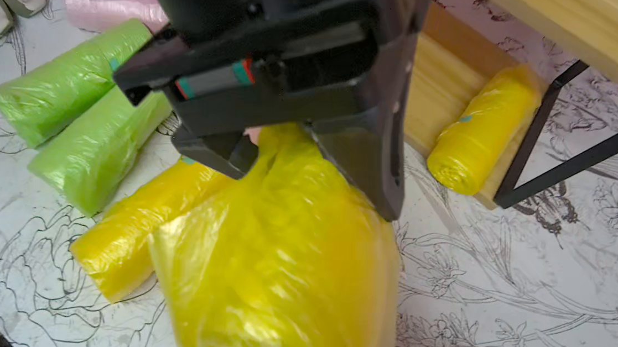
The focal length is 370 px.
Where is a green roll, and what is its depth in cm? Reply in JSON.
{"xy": [52, 94], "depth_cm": 31.1}
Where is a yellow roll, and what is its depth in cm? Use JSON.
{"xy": [473, 142], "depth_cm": 34.8}
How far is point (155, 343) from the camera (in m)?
0.284
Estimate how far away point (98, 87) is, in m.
0.328
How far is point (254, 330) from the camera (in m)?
0.098
